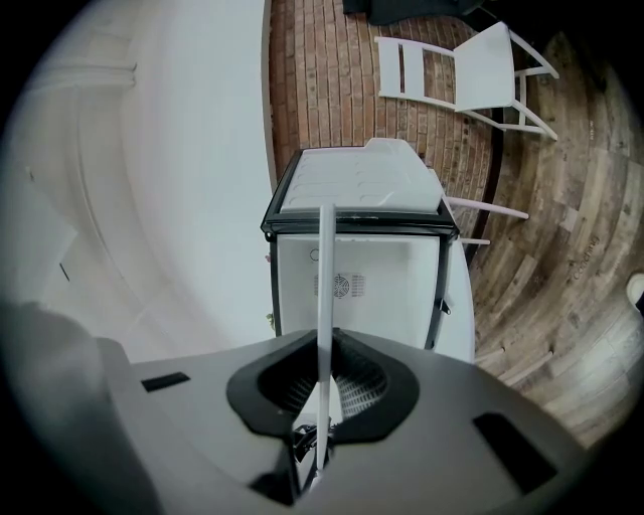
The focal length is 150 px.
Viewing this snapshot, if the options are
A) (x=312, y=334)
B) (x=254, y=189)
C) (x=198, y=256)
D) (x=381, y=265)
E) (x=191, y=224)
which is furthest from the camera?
(x=198, y=256)

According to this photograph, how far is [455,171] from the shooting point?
662 mm

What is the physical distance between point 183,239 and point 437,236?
5.423 feet

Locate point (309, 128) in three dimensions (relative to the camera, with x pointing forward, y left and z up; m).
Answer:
(0.679, 0.083, 0.690)

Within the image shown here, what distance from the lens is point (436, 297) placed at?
34.6 centimetres

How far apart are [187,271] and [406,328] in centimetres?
185.2

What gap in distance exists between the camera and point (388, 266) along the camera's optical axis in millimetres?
548

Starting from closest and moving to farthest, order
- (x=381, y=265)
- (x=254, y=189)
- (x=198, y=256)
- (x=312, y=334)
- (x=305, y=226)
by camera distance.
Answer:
(x=312, y=334)
(x=305, y=226)
(x=381, y=265)
(x=254, y=189)
(x=198, y=256)

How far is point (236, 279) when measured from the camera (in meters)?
1.164

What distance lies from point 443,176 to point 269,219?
38.25 inches

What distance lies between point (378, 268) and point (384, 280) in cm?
5.3

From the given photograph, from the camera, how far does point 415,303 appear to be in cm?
43.8

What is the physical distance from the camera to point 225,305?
141.3 cm

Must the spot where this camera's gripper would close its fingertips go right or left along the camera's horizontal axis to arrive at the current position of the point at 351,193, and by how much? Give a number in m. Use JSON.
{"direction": "right", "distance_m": 0.075}

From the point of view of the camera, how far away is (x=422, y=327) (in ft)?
1.229

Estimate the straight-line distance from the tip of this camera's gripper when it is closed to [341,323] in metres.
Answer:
0.543

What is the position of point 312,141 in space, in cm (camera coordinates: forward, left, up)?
(71.5, 6.7, 62.5)

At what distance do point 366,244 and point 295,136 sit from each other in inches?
28.16

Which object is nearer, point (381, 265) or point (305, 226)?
point (305, 226)

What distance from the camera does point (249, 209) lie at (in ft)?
2.735

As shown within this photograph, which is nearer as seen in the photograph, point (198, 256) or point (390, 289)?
point (390, 289)

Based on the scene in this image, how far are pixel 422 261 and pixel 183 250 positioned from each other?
1719 mm

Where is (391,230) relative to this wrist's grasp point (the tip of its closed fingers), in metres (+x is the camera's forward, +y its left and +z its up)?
(0.213, -0.156, 0.108)

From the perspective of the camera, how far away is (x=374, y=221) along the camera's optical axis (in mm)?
311

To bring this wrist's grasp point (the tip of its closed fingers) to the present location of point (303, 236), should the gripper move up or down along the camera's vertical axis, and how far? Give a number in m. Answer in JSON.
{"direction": "up", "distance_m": 0.100}

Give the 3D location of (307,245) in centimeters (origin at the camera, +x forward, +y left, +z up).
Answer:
(57.6, 6.6, 3.7)

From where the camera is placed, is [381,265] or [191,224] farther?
[191,224]
